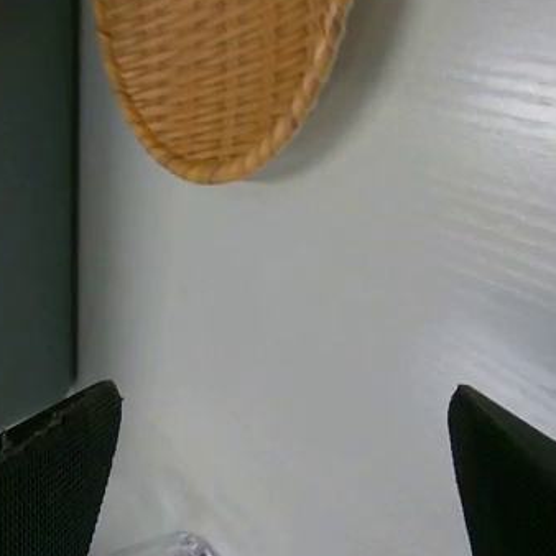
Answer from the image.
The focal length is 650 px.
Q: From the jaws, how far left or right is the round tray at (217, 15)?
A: Estimate: 32 mm to the left.
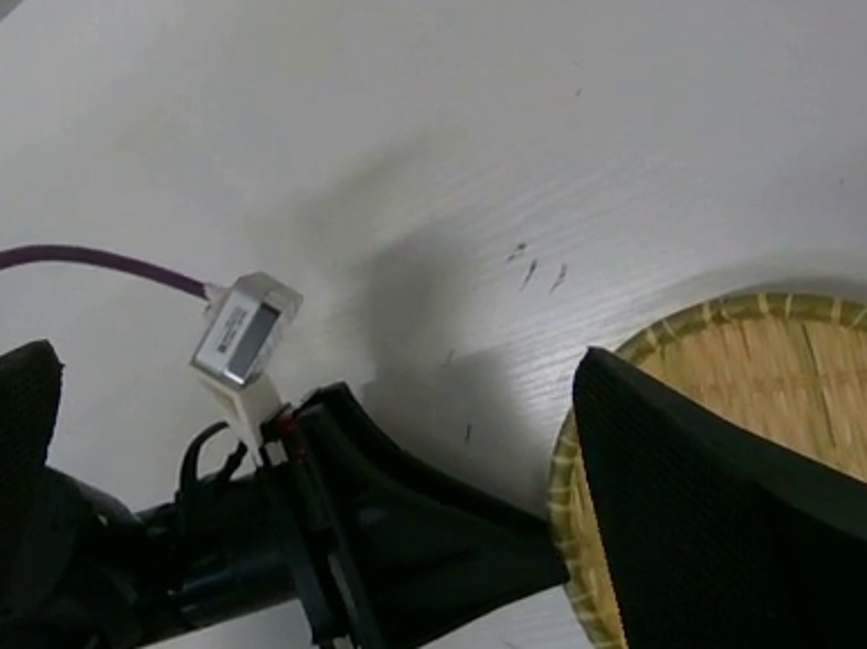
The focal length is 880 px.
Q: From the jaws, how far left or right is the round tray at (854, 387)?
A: Estimate: 185 mm to the right.
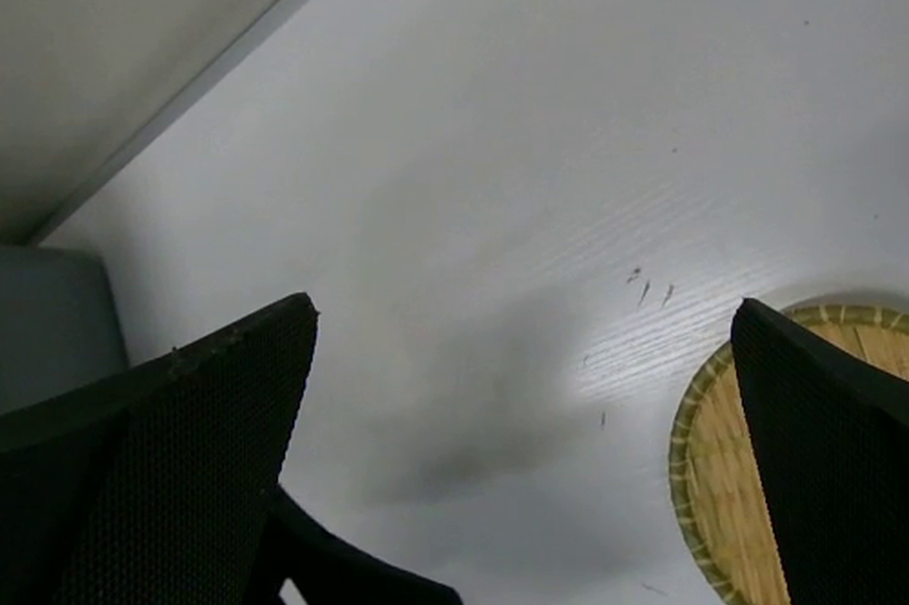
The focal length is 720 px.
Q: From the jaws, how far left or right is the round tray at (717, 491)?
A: Estimate: 93 mm to the right.
